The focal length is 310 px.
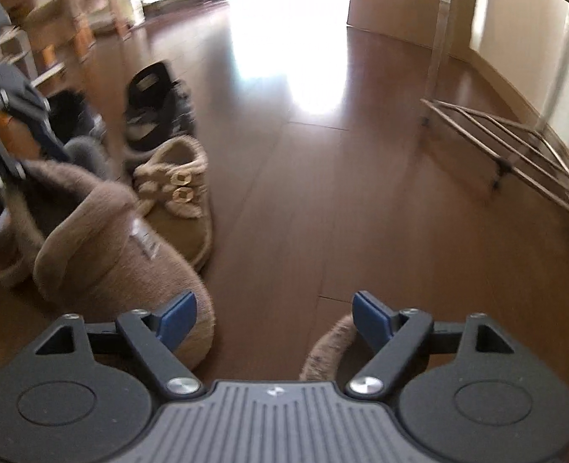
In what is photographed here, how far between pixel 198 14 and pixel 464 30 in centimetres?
188.5

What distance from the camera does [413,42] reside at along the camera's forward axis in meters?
1.34

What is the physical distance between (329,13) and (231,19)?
71.6 centimetres

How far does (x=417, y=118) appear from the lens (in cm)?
69.2

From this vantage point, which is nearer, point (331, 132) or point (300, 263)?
point (300, 263)

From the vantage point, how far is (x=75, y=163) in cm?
35.8

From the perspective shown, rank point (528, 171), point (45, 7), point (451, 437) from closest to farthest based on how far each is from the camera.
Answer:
point (451, 437)
point (528, 171)
point (45, 7)

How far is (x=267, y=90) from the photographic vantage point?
77.6 centimetres

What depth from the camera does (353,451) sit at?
42 mm

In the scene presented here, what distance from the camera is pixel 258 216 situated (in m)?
0.46

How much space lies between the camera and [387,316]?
96 millimetres

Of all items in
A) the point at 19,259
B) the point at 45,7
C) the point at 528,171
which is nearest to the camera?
the point at 19,259

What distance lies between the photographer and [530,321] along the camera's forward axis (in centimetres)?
32.6

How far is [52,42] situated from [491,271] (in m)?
2.10

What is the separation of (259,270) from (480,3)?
1.69 meters

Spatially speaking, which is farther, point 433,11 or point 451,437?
point 433,11

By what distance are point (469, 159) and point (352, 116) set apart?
28.4 centimetres

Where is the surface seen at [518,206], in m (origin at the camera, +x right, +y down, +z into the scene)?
(0.455, -0.044, 0.485)

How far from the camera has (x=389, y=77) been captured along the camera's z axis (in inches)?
35.10

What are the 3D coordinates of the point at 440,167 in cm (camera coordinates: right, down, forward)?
(30.5, -12.2, 55.3)

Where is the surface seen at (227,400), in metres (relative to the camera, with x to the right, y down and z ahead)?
(-0.011, 0.033, 0.054)

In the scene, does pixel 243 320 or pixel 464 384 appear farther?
pixel 243 320

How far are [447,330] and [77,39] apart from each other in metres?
1.90
